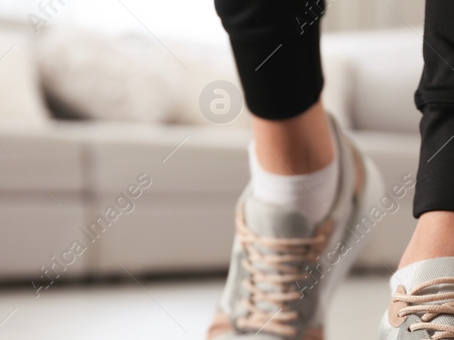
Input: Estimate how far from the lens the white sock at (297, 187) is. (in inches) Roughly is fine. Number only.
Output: 32
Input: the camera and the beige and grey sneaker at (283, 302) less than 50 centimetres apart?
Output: no
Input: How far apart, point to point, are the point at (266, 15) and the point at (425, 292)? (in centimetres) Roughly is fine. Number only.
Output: 23
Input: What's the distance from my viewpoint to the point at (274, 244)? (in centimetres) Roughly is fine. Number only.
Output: 81
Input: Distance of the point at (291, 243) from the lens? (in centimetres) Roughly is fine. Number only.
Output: 81
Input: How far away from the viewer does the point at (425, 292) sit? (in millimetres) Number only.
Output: 646
